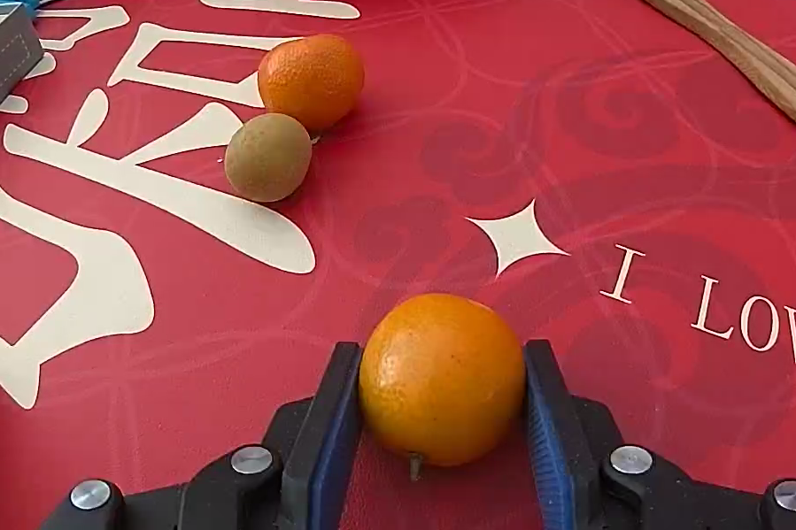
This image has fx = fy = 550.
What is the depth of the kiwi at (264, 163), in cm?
15.8
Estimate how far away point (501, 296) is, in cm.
14.1
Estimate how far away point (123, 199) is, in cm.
16.5
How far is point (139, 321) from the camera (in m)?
0.136
